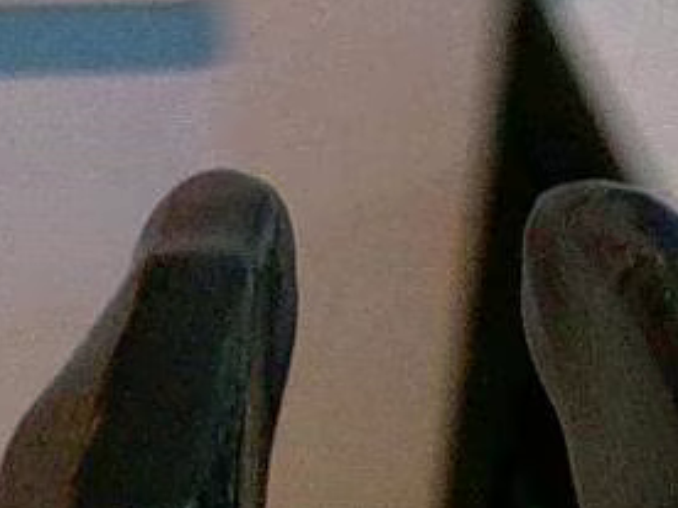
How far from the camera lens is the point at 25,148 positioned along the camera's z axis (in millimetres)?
367

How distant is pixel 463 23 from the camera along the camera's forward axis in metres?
0.329

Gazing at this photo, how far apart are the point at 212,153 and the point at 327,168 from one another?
44mm

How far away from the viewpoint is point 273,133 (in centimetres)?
36.0

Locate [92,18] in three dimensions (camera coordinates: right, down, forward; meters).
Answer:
(-0.084, -0.080, 0.328)

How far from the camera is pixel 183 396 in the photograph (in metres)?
0.066

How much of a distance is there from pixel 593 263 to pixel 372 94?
0.270m

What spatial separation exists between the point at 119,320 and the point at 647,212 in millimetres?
46

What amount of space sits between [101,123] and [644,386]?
1.023ft

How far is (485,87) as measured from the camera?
1.144 ft

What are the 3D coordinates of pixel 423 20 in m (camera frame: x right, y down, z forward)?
(0.029, -0.079, 0.328)

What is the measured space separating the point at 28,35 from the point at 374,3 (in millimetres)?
120

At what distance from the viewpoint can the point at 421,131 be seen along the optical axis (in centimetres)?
36.1

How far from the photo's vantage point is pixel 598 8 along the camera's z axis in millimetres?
390

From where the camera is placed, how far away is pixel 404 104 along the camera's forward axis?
0.352 m

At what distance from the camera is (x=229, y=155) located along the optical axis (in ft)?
1.202

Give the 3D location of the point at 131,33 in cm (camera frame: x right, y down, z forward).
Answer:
(-7.1, -7.6, 33.2)
